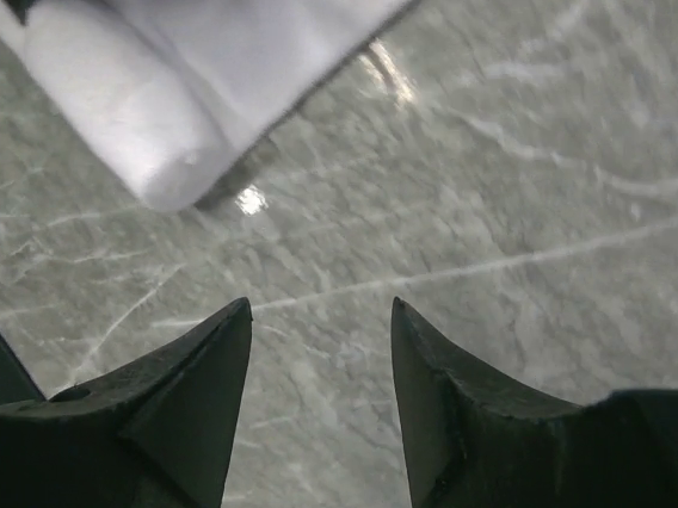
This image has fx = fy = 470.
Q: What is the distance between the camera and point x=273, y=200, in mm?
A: 286 millimetres
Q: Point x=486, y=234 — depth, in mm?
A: 271 millimetres
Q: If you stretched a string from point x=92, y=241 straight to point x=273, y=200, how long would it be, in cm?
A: 12.8 centimetres
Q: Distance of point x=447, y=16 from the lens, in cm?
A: 25.7 centimetres
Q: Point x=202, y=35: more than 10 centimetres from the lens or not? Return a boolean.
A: true
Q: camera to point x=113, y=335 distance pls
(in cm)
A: 31.5 centimetres
